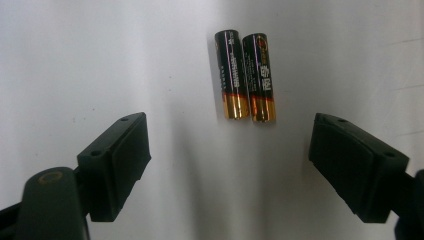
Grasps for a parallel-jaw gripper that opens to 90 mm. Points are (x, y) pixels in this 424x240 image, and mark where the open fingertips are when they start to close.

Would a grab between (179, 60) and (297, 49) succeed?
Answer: Yes

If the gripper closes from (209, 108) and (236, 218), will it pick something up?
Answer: No

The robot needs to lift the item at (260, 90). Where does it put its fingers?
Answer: [[200, 84], [283, 73]]

